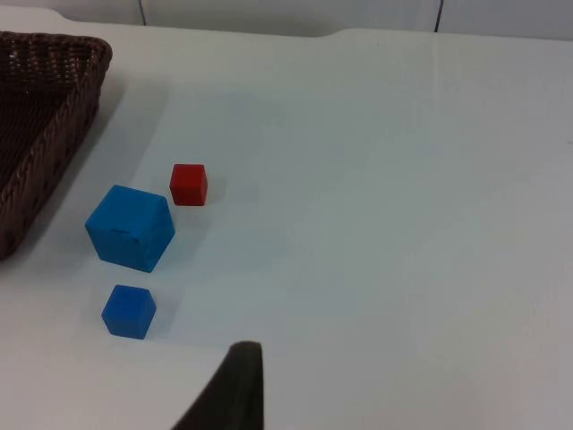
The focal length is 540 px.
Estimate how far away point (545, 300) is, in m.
0.469
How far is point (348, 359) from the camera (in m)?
0.432
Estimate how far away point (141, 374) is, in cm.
42.3
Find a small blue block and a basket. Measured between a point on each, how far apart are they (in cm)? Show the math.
Small blue block: pixel (128, 313), depth: about 42.7 cm
Basket: pixel (52, 73), depth: about 61.6 cm
Gap in the image plane: about 27.7 cm
Depth gap = 61.6 - 42.7 = 18.9 cm
Straight-line distance = sqrt(gap in the image plane^2 + depth gap^2) = sqrt(27.7^2 + 18.9^2) = 33.5 cm
